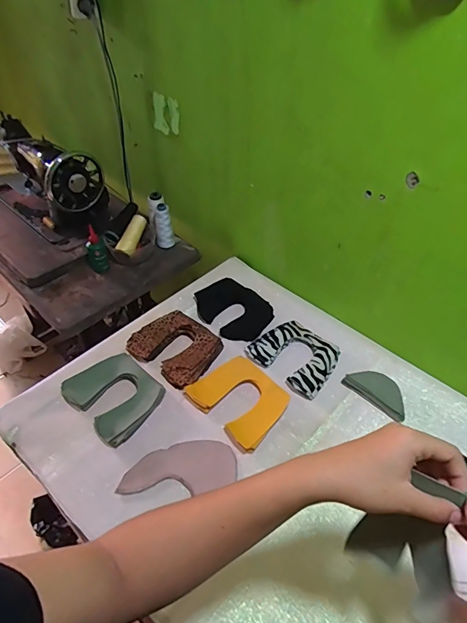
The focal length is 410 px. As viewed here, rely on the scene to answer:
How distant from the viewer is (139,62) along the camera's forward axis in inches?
37.22

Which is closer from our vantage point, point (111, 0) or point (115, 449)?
point (115, 449)

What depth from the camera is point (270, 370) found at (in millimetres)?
770

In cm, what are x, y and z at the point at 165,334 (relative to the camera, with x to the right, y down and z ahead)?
(-13.7, 4.6, 81.3)

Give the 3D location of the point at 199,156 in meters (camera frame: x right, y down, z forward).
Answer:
(-0.080, -0.366, 0.961)

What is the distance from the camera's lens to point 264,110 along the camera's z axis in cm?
73.4

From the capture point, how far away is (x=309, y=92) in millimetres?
657

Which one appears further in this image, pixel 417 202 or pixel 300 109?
pixel 300 109

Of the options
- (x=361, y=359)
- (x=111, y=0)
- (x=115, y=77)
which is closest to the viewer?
(x=361, y=359)

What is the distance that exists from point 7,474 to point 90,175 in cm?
107.6

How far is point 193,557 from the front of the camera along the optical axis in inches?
12.90

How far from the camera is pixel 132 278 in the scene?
1013 millimetres

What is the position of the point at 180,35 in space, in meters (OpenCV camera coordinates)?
(-0.104, -0.540, 0.795)

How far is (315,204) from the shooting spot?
758 millimetres

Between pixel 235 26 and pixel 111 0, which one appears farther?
pixel 111 0

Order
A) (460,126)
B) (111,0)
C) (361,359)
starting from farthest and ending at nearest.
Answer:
(111,0), (361,359), (460,126)

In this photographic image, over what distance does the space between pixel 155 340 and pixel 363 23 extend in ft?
2.010

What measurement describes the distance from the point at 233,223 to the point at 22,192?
70.2 centimetres

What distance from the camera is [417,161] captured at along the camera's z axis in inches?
23.16

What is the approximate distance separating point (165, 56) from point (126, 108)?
0.213m

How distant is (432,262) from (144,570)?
60.3 cm

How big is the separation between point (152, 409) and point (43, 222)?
682mm

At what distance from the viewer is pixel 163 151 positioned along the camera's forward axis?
1.032 meters
